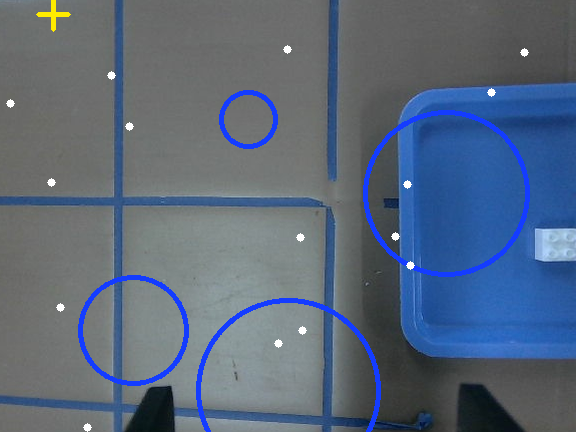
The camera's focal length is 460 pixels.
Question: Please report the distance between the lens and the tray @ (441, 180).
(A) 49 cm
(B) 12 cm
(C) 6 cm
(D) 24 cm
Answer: (A)

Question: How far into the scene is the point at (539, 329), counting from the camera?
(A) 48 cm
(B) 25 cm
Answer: (A)

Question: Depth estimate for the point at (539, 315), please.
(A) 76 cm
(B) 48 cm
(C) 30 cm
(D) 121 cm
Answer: (B)

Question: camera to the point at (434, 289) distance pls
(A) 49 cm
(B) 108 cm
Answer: (A)

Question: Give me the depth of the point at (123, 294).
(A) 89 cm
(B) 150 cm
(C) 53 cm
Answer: (C)

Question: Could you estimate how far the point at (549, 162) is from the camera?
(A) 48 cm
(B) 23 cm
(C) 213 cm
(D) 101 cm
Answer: (A)

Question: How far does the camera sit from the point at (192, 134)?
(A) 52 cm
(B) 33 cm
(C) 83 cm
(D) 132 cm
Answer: (A)

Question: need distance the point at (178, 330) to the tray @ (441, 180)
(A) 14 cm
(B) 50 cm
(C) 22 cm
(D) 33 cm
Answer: (D)

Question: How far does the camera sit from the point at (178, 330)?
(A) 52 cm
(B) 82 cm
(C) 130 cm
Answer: (A)

